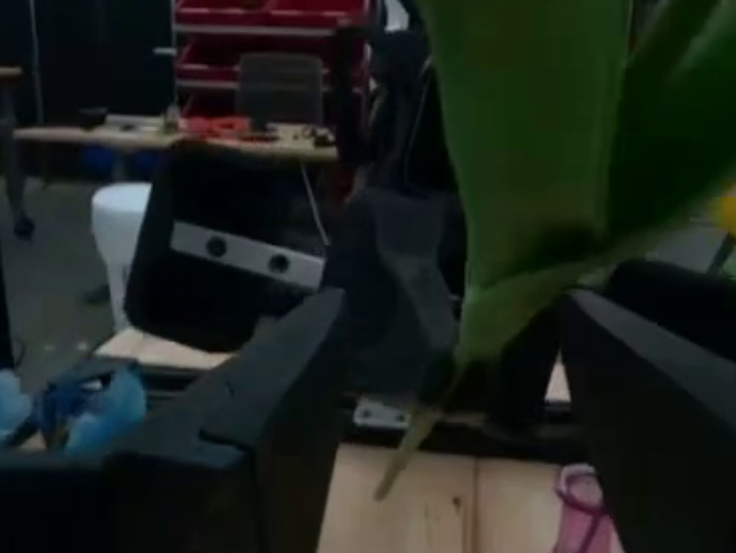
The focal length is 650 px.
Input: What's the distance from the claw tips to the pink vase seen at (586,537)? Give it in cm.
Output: about 23.4 centimetres
